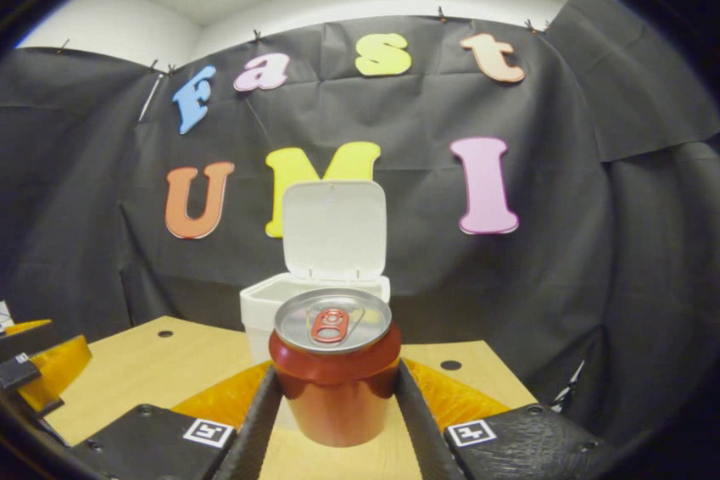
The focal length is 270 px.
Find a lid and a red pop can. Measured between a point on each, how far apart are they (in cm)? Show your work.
Lid: pixel (334, 208), depth ≈ 48.5 cm
Red pop can: pixel (334, 342), depth ≈ 10.3 cm
Gap in the image plane ≈ 12.1 cm
Depth gap = 48.5 − 10.3 = 38.2 cm
Total distance = √(gap in the image plane² + depth gap²) = √(12.1² + 38.2²) = 40.1 cm
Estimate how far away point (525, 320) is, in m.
0.63
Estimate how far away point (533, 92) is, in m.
0.55
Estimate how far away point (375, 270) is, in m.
0.49
